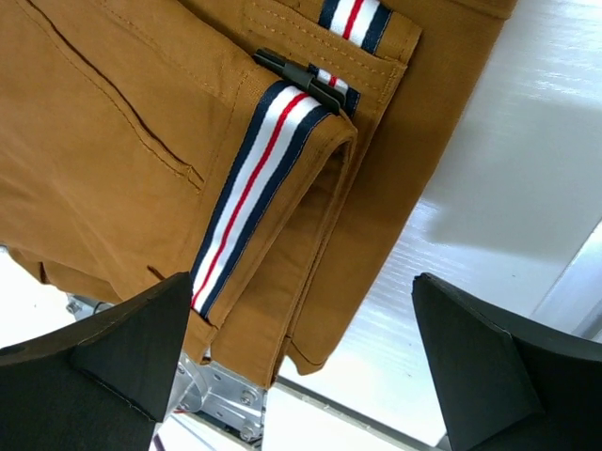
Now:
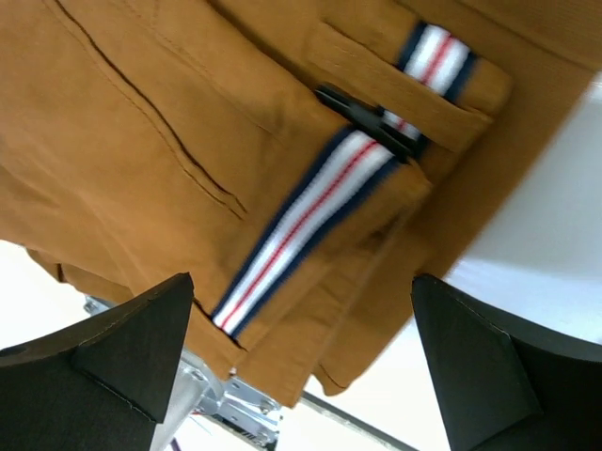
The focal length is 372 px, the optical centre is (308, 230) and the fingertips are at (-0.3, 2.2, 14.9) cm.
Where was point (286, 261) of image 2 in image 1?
[242, 225]
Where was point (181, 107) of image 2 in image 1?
[135, 82]
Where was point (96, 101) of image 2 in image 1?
[60, 84]
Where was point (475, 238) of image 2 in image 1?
[417, 203]
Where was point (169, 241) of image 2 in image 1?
[138, 222]
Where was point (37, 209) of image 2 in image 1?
[16, 205]
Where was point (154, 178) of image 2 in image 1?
[119, 157]
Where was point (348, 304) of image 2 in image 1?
[307, 270]
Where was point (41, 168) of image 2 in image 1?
[16, 161]
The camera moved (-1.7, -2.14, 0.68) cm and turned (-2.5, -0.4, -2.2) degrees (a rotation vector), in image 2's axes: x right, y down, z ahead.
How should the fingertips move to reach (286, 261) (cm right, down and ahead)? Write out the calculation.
Match in image 1: (242, 225)
Lens distortion: small
With the camera's turn undone = (242, 225) rotated by (2.5, 0.4, 2.2) degrees = (245, 206)
Shift in y = 206 − 261 = -55 px
Pixels from centre = 206 − 230 = -24 px
Depth = (focal length × move down − pixels from centre × move ahead) ÷ shift = (372 × (-2.14) − (-24) × 0.68) ÷ (-55) = (-796.08 − (-16.32)) ÷ (-55) = -779.76 ÷ (-55) = 14.2 cm
Right of the camera = (x − centre x) × depth ÷ focal length = (286 − 308) × 14.2 ÷ 372 = -0.8 cm
Down from the camera = (y − centre y) × depth ÷ focal length = (261 − 230) × 14.2 ÷ 372 = 1.2 cm
Offset = (right, down, depth) − fingertips = (-0.8, 1.2, 14.2) − (-0.3, 2.2, 14.9) = (-0.5, -1.0, -0.7) cm
Is that point where the fingertips would close? maybe
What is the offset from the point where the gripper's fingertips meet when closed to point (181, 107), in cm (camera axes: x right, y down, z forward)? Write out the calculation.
Match in image 1: (135, 82)
Lens distortion: small
With the camera's turn undone = (135, 82) rotated by (2.5, 0.4, 2.2) degrees = (141, 57)
Shift in y = 57 − 107 = -50 px
Pixels from centre = 57 − 230 = -173 px
Depth = (focal length × move down − pixels from centre × move ahead) ÷ shift = (372 × (-2.14) − (-173) × 0.68) ÷ (-50) = (-796.08 − (-117.64)) ÷ (-50) = -678.44 ÷ (-50) = 13.6 cm
Right of the camera = (x − centre x) × depth ÷ focal length = (181 − 308) × 13.6 ÷ 372 = -4.6 cm
Down from the camera = (y − centre y) × depth ÷ focal length = (107 − 230) × 13.6 ÷ 372 = -4.5 cm
Offset = (right, down, depth) − fingertips = (-4.6, -4.5, 13.6) − (-0.3, 2.2, 14.9) = (-4.3, -6.7, -1.3) cm
Is that point where the fingertips would close? no
